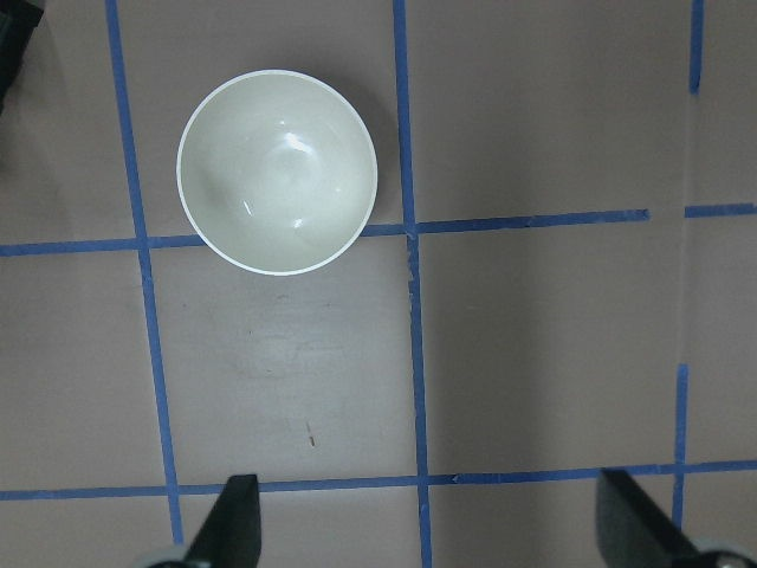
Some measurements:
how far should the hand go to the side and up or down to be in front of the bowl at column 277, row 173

105 mm left / 119 mm up

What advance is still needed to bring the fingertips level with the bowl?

330 mm

